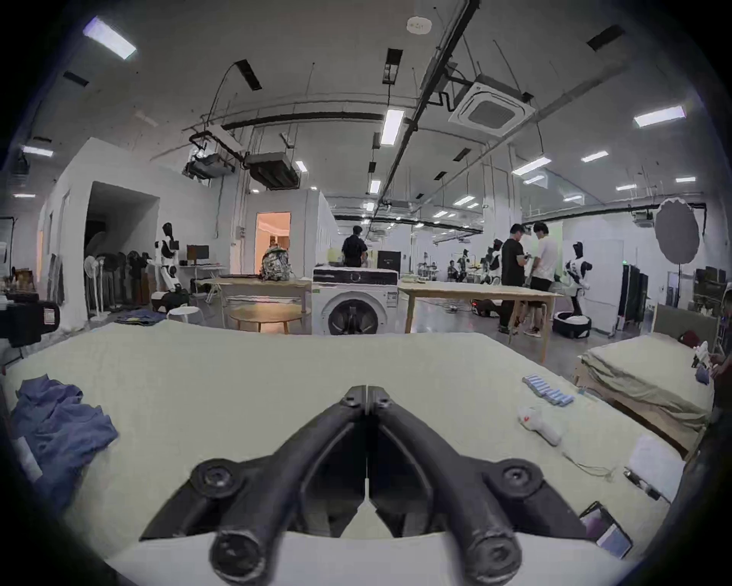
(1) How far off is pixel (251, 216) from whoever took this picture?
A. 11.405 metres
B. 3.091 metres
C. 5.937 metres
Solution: C
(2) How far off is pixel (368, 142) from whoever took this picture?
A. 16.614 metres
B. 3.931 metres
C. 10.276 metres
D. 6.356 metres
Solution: D
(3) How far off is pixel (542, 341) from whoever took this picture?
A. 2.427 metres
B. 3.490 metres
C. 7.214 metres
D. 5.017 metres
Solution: A
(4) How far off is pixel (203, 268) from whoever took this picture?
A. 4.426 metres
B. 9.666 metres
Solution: A
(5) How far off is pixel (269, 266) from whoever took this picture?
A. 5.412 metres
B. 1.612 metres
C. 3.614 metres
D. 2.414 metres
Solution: B
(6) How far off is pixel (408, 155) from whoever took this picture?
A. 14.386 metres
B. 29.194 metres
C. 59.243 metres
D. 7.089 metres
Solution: D
